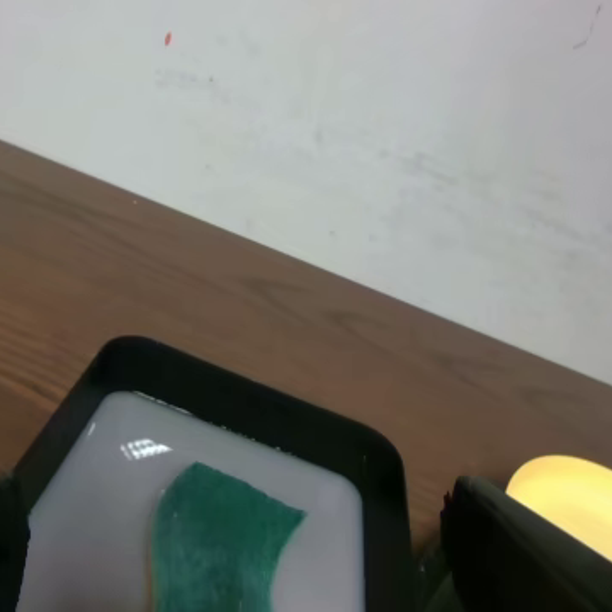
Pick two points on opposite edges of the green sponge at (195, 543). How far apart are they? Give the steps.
True span ≈ 5.7 cm
Edges: (153, 529), (274, 571)
Span in the image = sqrt((274 - 153)^2 + (571 - 529)^2) = 128 px
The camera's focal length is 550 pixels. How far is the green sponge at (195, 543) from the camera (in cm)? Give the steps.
Depth = focal length * true span / span in the image = 550 * 5.7 / 128 = 24.5 cm
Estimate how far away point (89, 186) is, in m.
0.595
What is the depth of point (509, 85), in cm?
49.3
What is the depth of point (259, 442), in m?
0.348
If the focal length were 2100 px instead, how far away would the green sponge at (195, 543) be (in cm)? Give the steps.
Depth = focal length * true span / span in the image = 2100 * 5.7 / 128 = 93.5 cm
